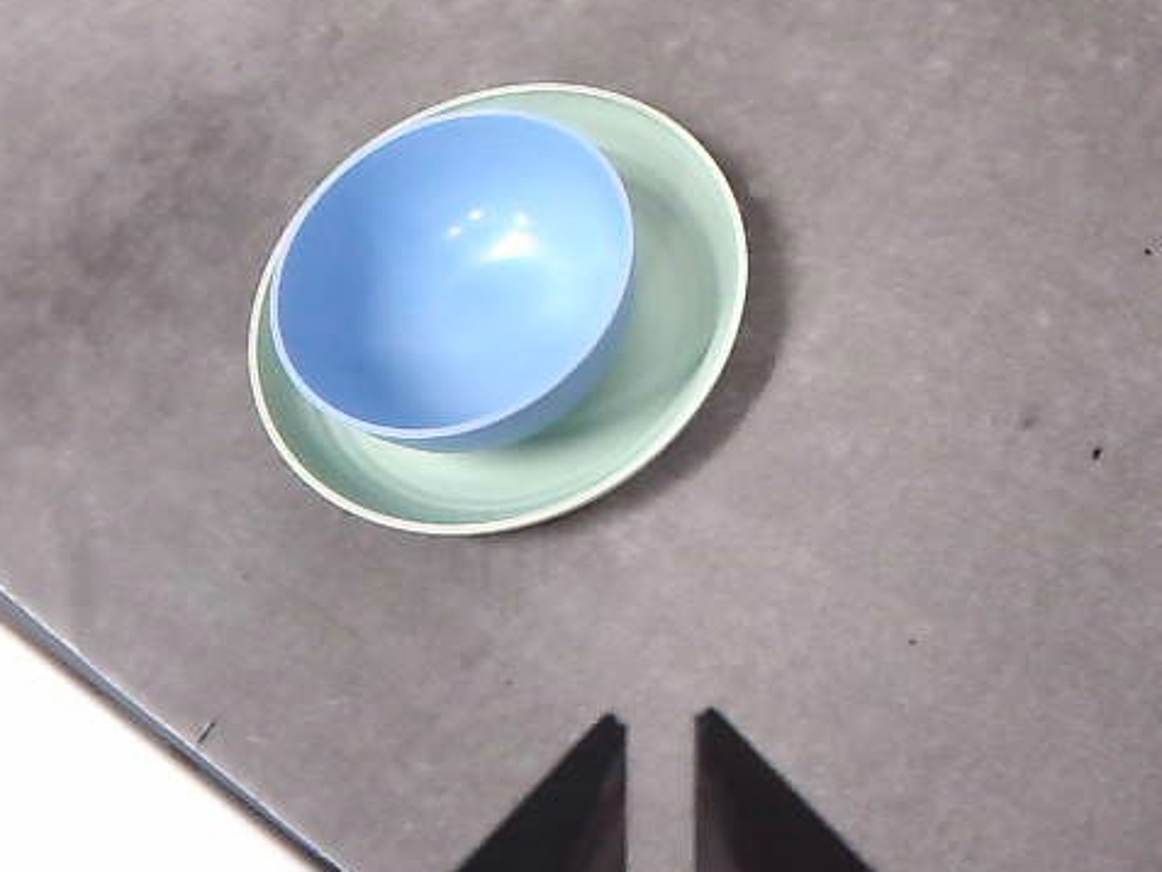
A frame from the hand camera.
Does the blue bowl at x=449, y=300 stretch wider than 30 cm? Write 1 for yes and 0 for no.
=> 0
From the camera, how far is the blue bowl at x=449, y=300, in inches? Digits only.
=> 17.3
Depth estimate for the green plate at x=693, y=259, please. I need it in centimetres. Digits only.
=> 42.6
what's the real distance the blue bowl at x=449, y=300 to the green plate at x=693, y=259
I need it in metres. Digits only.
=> 0.099
